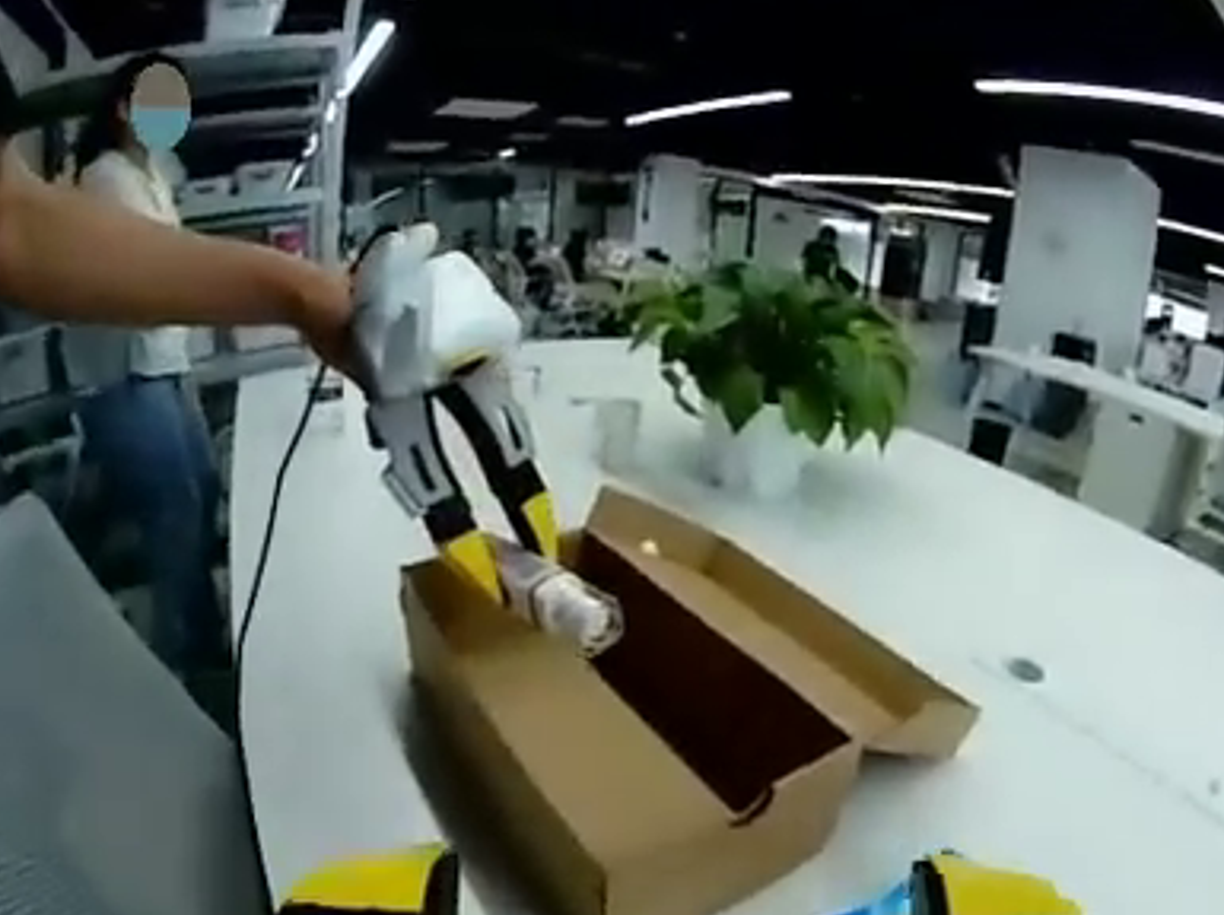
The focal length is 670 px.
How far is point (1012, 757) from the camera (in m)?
0.440
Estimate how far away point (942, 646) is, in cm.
57.6
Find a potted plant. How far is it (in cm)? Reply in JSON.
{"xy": [793, 363], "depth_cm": 75.5}
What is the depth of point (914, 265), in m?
5.581
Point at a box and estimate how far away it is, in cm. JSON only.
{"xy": [659, 776], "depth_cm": 40.7}
